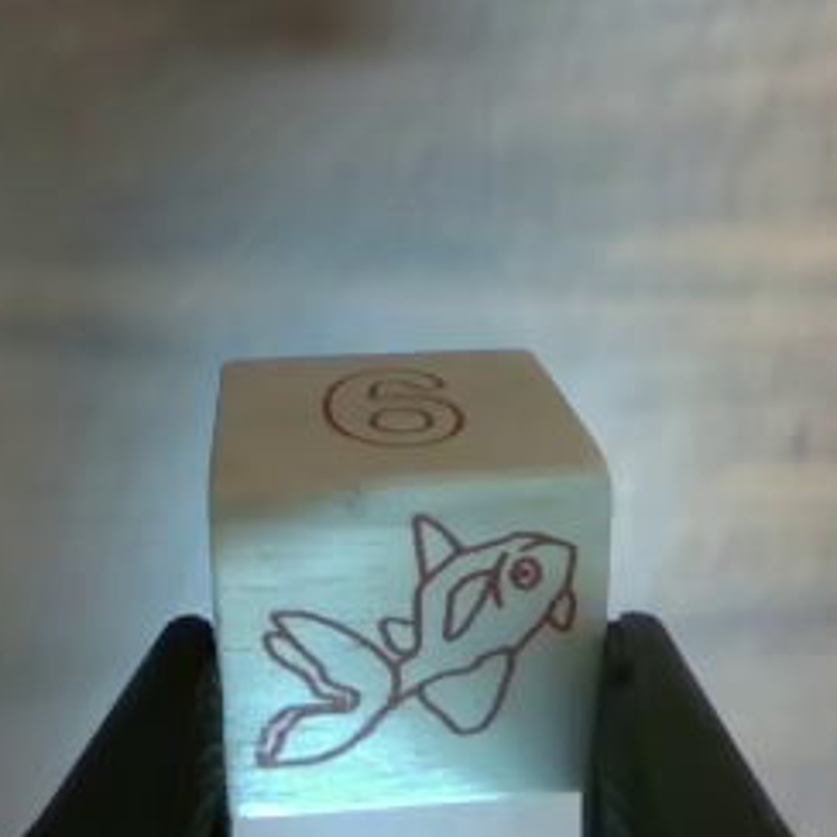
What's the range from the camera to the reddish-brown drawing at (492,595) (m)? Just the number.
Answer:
0.086
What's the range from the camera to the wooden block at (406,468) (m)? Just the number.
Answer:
0.086
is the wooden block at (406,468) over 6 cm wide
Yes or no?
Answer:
no
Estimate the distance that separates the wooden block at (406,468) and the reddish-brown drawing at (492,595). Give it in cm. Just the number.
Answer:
1.2
